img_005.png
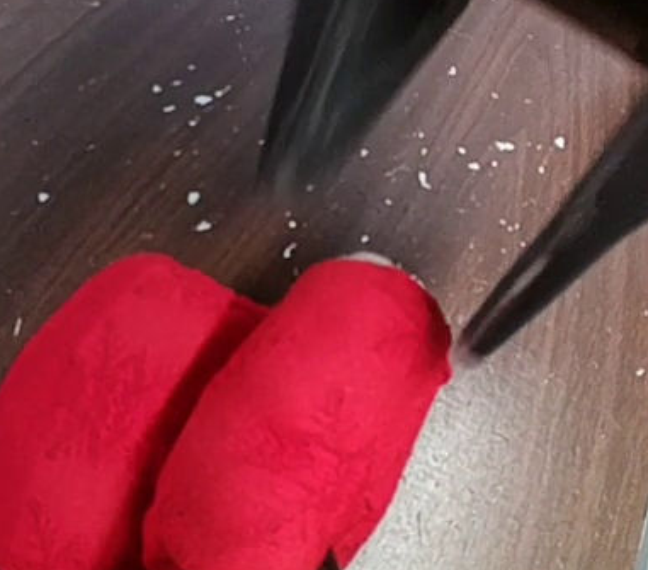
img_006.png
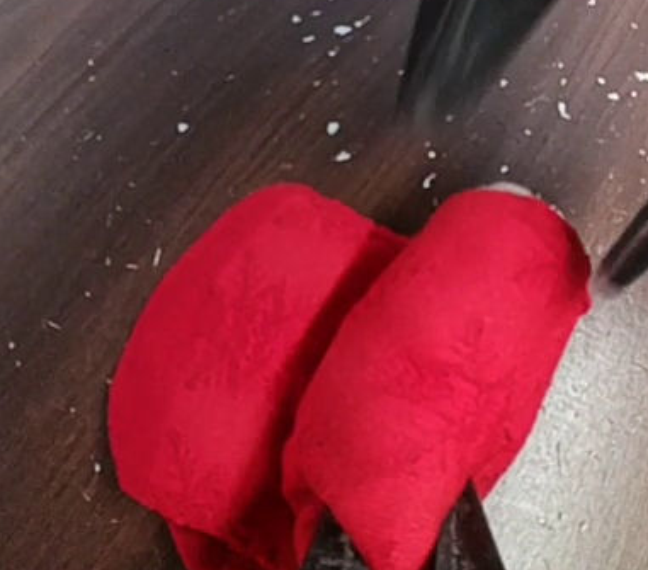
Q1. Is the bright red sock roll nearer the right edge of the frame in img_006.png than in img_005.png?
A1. yes

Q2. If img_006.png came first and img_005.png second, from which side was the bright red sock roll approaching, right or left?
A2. right

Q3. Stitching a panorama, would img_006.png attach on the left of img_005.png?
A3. yes

